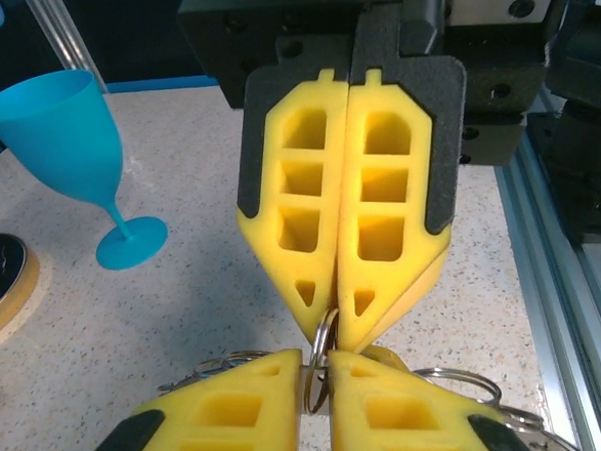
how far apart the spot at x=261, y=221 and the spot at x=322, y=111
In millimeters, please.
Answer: 30 mm
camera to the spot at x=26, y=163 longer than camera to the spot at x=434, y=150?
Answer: yep
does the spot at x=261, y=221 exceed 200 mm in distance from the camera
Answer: nope
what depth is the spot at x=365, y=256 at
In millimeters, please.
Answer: 103 mm
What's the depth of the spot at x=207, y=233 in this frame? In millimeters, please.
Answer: 408 mm
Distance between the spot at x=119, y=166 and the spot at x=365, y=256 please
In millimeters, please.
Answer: 309 mm
